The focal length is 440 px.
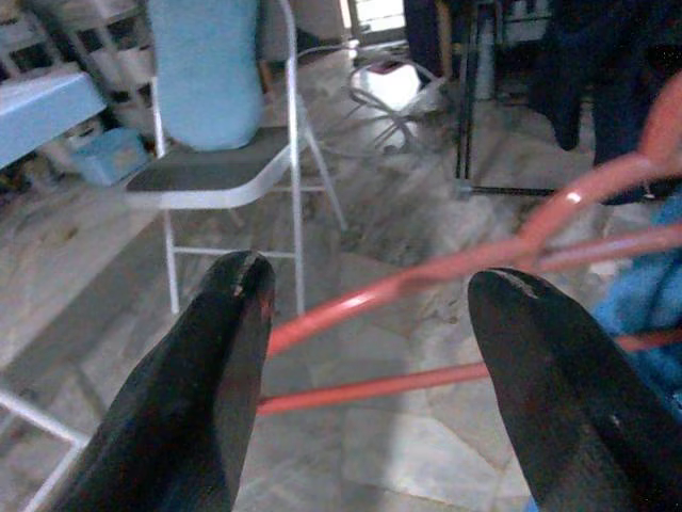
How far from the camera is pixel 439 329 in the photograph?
1003 millimetres

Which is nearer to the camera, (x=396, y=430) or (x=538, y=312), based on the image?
(x=538, y=312)

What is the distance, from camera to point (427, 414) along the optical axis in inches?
33.75

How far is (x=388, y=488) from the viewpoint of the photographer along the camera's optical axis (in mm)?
774

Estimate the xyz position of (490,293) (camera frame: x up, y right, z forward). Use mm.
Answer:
(-9, 31, 92)

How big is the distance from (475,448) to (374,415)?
7.95 inches

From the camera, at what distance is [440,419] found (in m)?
0.84

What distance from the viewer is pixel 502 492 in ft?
2.41

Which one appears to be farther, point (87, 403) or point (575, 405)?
point (87, 403)

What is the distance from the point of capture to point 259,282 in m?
0.09

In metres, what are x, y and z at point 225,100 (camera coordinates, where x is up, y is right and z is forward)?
(0.355, -0.279, 1.015)

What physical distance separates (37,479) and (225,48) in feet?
3.27

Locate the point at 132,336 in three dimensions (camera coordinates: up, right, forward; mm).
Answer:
(-232, -580, 1180)

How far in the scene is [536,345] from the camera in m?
0.07

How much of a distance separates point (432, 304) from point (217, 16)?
0.82m

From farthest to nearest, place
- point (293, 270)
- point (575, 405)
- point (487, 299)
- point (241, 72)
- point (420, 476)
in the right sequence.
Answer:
point (293, 270)
point (241, 72)
point (420, 476)
point (487, 299)
point (575, 405)

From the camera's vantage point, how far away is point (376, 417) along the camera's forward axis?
2.860ft

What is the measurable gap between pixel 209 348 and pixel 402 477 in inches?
32.68

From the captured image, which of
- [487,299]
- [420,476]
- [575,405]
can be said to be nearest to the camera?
[575,405]

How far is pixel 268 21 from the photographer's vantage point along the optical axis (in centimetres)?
96.3

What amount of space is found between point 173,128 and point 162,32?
0.21 meters

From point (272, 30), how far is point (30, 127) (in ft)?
2.14

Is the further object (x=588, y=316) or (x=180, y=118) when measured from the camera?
(x=180, y=118)
